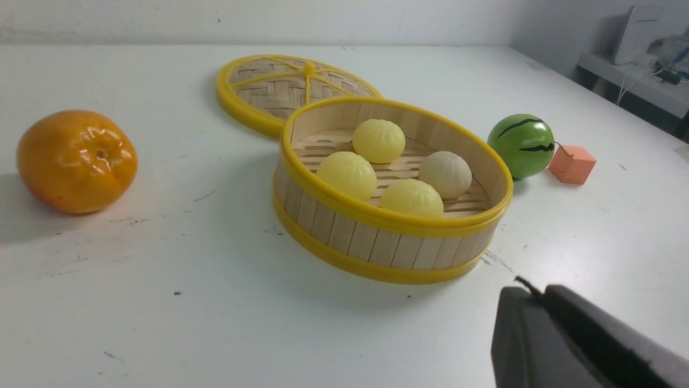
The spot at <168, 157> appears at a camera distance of 47.5 cm.
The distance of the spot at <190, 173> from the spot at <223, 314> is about 17.4 cm.
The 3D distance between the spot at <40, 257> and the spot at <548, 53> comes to 115.5 cm.
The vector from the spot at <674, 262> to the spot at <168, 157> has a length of 52.5 cm.
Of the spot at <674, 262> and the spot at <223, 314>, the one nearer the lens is the spot at <223, 314>.
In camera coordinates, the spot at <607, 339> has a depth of 9.2 cm.
